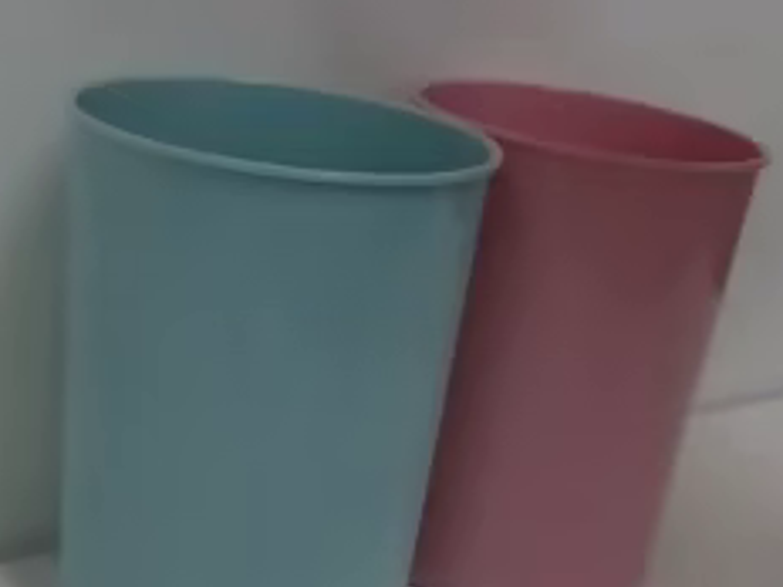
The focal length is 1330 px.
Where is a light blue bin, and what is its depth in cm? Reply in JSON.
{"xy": [258, 342], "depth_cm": 43.8}
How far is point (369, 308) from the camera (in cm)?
44.4
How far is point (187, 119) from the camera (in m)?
0.546
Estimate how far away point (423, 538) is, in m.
0.596
